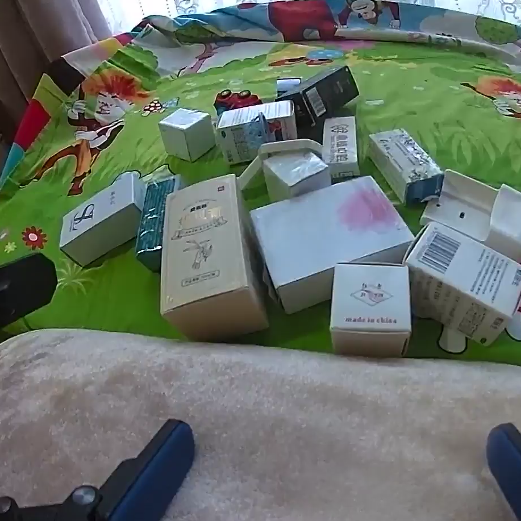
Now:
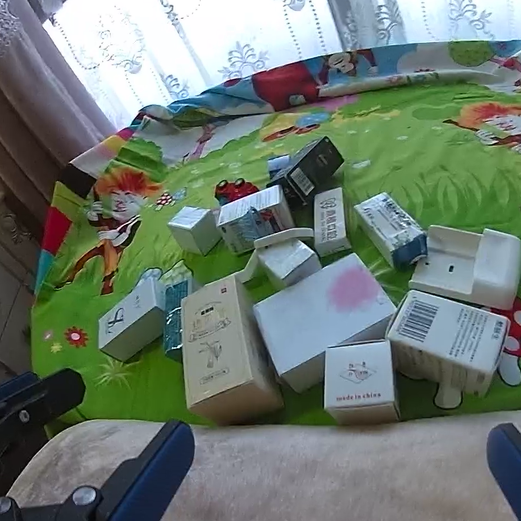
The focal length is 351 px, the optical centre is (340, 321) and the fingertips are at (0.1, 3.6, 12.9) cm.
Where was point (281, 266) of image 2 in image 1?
[289, 173]
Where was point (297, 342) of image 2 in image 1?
[298, 255]
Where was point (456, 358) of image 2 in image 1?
[477, 297]
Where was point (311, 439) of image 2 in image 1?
[312, 363]
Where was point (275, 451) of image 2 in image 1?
[272, 371]
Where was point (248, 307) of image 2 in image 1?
[244, 212]
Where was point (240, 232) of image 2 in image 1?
[241, 138]
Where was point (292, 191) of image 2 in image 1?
[303, 109]
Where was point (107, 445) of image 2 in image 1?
[57, 352]
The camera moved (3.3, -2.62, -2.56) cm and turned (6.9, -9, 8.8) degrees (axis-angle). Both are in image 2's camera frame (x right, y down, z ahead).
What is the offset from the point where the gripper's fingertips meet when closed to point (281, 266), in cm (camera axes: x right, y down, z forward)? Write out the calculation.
Same point in image 1: (289, 173)
Lens distortion: too large to triangulate
Depth by eye ≈ 25.7 cm
Right of the camera = (x - centre x) · depth / focal length = (281 - 340) · 25.7 / 351 = -4.3 cm
Down from the camera = (y - centre y) · depth / focal length = (266 - 321) · 25.7 / 351 = -4.0 cm
Offset = (right, down, depth) - fingertips = (-4.3, -4.0, 25.7) - (0.1, 3.6, 12.9) = (-4.4, -7.6, 12.8) cm
If I closed now, would that point be between the fingertips? no
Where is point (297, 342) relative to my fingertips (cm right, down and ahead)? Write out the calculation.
Same point in image 1: (298, 255)
Lens distortion: small
Corrected for the turn = (298, 255) rotated by (-6.9, 9, -8.8) degrees = (347, 301)
Disparity in x = 347 - 297 = 50 px
Pixels from centre = 347 - 340 = 7 px
Depth = (focal length · move right - pixels from centre · move ahead) / disparity = (351 · 3.3 - 7 · (-2.56)) / 50 = (1158.3 - (-17.92)) / 50 = 1176.22 / 50 = 23.5 cm
Right of the camera = (x - centre x) · depth / focal length = (297 - 340) · 23.5 / 351 = -2.9 cm
Down from the camera = (y - centre y) · depth / focal length = (342 - 321) · 23.5 / 351 = 1.4 cm
Offset = (right, down, depth) - fingertips = (-2.9, 1.4, 23.5) - (0.1, 3.6, 12.9) = (-3.0, -2.2, 10.6) cm
If I closed now, would that point be between the fingertips? no
